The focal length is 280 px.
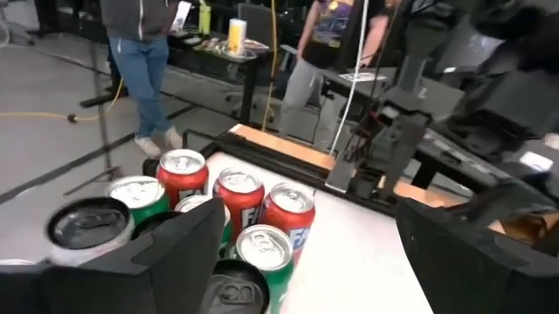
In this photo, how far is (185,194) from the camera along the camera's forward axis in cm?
34.2

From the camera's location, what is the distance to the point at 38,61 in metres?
2.838

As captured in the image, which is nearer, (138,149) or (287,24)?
(138,149)

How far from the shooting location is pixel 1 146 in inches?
66.88

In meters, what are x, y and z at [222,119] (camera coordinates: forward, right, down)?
(2.566, -0.542, -0.362)

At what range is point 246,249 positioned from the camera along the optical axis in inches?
10.21

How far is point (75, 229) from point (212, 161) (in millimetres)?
468

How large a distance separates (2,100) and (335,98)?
8.215 feet

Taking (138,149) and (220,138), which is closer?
(220,138)

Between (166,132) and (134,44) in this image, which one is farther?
(166,132)

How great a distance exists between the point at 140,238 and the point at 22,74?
3438 mm

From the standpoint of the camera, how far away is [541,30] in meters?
0.257

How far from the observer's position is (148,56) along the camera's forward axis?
1682 millimetres

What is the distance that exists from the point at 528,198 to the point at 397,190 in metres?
0.468

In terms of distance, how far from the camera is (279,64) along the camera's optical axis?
2.429 m

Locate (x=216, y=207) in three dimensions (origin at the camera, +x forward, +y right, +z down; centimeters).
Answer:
(9.9, -2.3, 1.7)

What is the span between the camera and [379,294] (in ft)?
1.480
